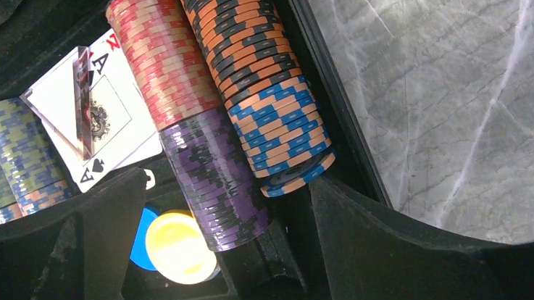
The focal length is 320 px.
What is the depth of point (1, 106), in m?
0.215
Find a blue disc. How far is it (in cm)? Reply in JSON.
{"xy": [140, 258], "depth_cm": 22.9}
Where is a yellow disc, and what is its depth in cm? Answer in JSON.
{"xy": [182, 259], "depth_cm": 20.1}
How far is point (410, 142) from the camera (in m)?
0.155
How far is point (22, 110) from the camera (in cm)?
21.9
